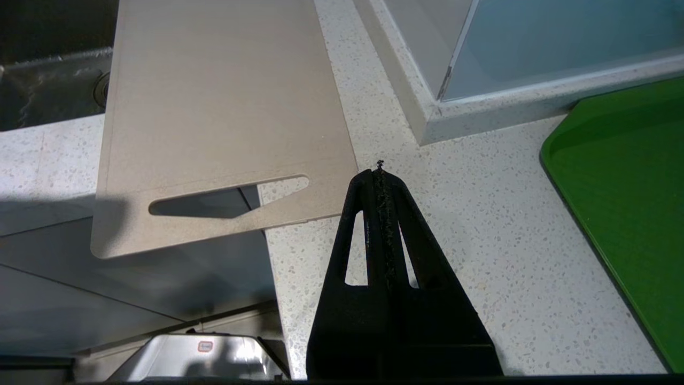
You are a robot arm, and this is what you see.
Please report the distance between the lens and the tabletop seen at 481,230. (Unit: inches) Roughly is fine.

12

Compute the depth of the spot at 481,39 in camera coordinates. (Unit: inches) Roughly is fine.

10

Compute the depth of the spot at 4,268 in camera coordinates. (Unit: inches) Roughly is fine.

15

When you look at this photo, can you tell me which of the two, the spot at 233,175 or the spot at 335,69, is positioned farther away from the camera that took it?

spot at 335,69

Please determine how far apart the tabletop seen at 481,230 and the spot at 335,69 are. (Unit: inches) Roughly is fine.

9

